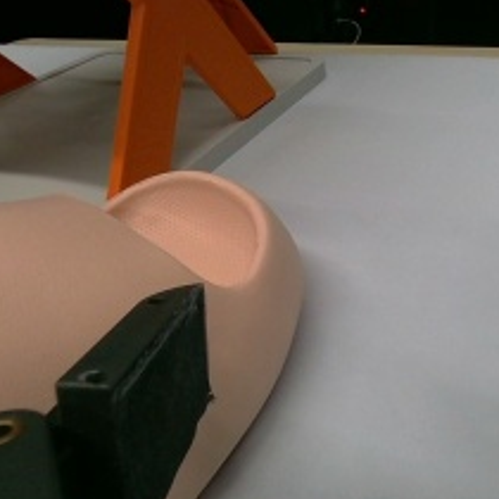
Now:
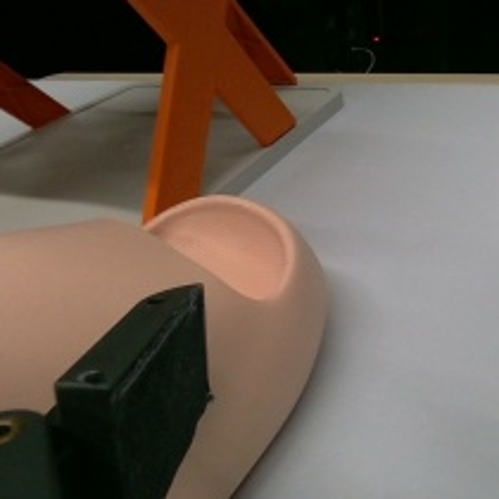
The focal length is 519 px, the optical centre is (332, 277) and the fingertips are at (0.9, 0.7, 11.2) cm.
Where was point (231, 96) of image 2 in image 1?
[205, 64]
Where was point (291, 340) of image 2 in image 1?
[262, 330]
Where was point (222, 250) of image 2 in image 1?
[189, 231]
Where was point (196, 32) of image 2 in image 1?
out of view
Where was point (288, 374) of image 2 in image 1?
[260, 365]
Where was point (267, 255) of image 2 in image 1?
[238, 236]
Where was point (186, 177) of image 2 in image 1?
[154, 149]
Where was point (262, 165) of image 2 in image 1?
[238, 139]
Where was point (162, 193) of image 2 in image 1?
[128, 167]
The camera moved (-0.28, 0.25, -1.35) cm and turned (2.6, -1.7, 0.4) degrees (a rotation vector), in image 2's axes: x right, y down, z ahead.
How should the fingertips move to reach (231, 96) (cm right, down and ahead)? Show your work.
In image 1: (205, 64)
Lens distortion: small
Corrected for the turn = (205, 64) rotated by (-2.6, 1.7, -0.4) degrees = (222, 93)
Parallax in x = 222 - 231 = -9 px, too small to triangulate
Depth by eye ≈ 28.7 cm
Right of the camera = (x - centre x) · depth / focal length = (231 - 332) · 28.7 / 519 = -5.6 cm
Down from the camera = (y - centre y) · depth / focal length = (96 - 277) · 28.7 / 519 = -10.0 cm
From the fingertips = (right, down, depth) - fingertips = (-5.6, -10.0, 28.7) - (0.9, 0.7, 11.2) = (-6.5, -10.7, 17.5) cm
Between the fingers? no
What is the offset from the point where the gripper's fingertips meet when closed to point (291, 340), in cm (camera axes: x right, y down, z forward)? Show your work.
In image 1: (262, 330)
Lens distortion: small
Corrected for the turn = (262, 330) rotated by (-2.6, 1.7, -0.4) degrees = (278, 354)
Parallax in y = 354 - 340 = 14 px
Pixels from centre = 354 - 277 = 77 px
Depth = (focal length · move down - pixels from centre · move ahead) / parallax = (519 · 0.25 - 77 · (-1.35)) / 14 = (129.75 - (-103.95)) / 14 = 233.7 / 14 = 16.7 cm
Right of the camera = (x - centre x) · depth / focal length = (291 - 332) · 16.7 / 519 = -1.3 cm
Down from the camera = (y - centre y) · depth / focal length = (340 - 277) · 16.7 / 519 = 2.0 cm
From the fingertips = (right, down, depth) - fingertips = (-1.3, 2.0, 16.7) - (0.9, 0.7, 11.2) = (-2.2, 1.3, 5.5) cm
Between the fingers? no
